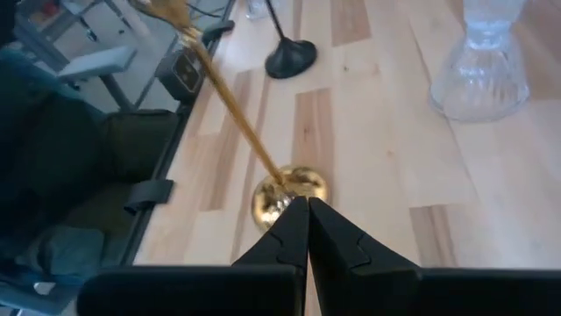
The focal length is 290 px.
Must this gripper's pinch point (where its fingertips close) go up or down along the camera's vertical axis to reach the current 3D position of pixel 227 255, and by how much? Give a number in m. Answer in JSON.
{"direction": "down", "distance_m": 0.057}

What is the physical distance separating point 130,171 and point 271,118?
599 millimetres

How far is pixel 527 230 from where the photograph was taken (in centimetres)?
16.6

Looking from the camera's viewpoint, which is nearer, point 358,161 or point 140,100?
point 358,161

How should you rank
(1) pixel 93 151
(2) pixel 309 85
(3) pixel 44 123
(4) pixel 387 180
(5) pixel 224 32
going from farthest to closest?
(1) pixel 93 151 → (3) pixel 44 123 → (5) pixel 224 32 → (2) pixel 309 85 → (4) pixel 387 180

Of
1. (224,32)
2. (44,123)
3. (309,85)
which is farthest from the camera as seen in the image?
(44,123)

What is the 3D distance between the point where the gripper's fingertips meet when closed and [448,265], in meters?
0.116

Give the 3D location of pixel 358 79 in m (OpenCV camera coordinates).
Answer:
(0.081, -0.084, 0.298)

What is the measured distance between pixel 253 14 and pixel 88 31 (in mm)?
3901

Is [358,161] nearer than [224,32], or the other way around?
[358,161]

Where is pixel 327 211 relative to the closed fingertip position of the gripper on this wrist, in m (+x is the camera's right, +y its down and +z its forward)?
(0.004, -0.003, -0.021)

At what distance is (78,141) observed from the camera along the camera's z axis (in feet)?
2.238

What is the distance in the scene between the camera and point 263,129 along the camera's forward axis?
301 millimetres

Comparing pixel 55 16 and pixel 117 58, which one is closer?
pixel 117 58

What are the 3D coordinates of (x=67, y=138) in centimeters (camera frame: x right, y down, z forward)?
(-49.7, -5.0, 65.9)

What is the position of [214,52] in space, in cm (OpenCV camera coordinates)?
(-10.6, -17.2, 45.6)

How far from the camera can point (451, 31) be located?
0.293 m

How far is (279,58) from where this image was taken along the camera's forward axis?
346 mm

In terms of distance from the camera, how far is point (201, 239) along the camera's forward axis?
243mm

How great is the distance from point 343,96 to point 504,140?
0.458ft

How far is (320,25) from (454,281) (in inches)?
16.21

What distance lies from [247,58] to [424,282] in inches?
16.08

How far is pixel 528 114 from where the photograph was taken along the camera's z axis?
8.21 inches

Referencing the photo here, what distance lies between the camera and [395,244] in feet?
0.612

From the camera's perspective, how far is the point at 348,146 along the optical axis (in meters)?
0.249

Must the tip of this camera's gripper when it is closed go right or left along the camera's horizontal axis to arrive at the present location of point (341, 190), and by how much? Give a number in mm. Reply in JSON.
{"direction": "right", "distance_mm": 37}

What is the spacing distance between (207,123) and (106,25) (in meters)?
4.093
